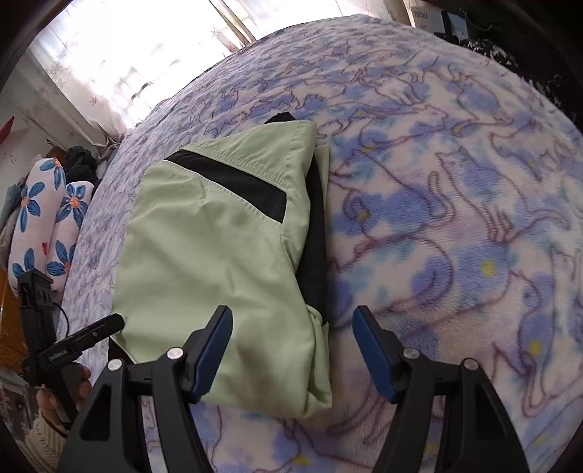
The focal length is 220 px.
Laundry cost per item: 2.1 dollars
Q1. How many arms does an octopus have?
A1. Eight arms

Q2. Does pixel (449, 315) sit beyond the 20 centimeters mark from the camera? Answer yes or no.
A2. no

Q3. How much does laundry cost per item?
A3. Laundry costs 2.1 dollars per item.

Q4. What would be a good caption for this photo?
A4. A folded pale green and black piece of fabric lies on a patterned bed in front of a black gripper.

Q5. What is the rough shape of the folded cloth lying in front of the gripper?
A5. Roughly rectangular

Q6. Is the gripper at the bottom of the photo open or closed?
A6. It's open

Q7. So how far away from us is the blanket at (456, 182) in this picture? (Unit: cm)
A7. I'd say 14.4 centimeters.

